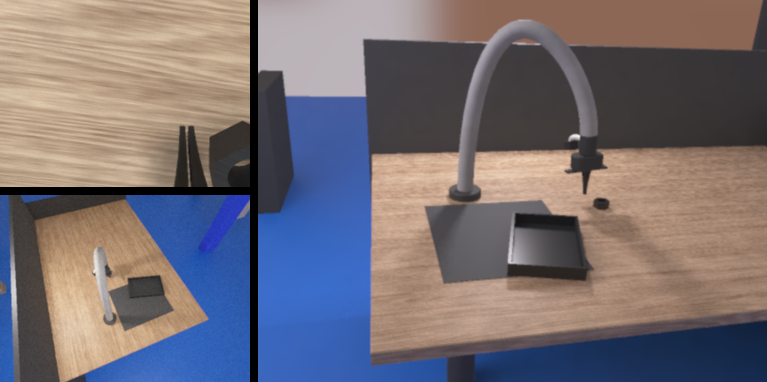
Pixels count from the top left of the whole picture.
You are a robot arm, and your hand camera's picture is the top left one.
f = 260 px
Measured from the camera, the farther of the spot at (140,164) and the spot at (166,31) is the spot at (140,164).
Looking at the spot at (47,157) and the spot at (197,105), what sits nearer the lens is the spot at (197,105).
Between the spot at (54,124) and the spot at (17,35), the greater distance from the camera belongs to the spot at (54,124).
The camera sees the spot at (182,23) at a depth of 13 centimeters.
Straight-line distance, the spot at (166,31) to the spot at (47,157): 11 centimeters.
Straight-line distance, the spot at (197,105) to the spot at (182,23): 5 centimeters.
